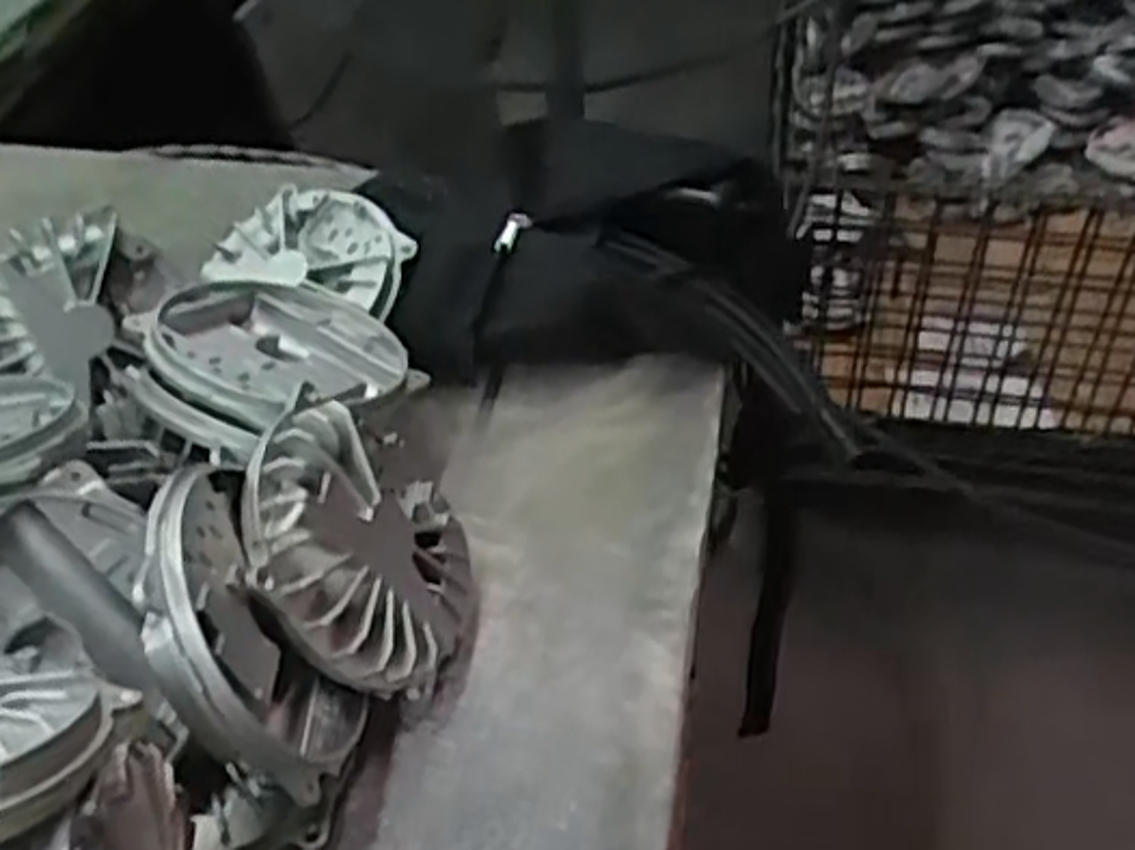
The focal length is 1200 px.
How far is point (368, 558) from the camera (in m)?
0.43
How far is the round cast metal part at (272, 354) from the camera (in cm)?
51.9
